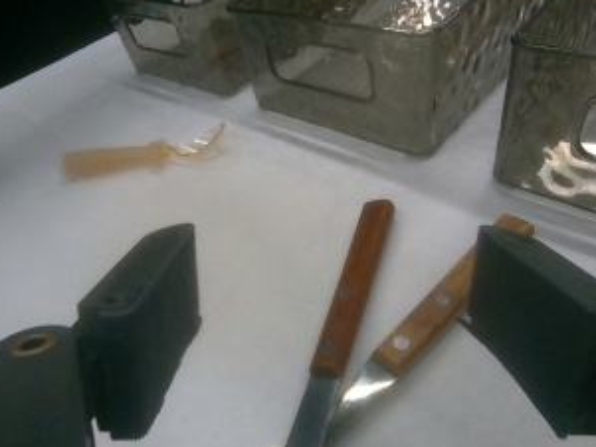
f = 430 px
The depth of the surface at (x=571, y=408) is 0.070 m.
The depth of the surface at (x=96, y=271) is 0.243 m.
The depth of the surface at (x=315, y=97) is 0.282 m.
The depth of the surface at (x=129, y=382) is 0.066 m.
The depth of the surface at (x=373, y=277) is 0.196 m.
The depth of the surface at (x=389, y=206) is 0.220 m.
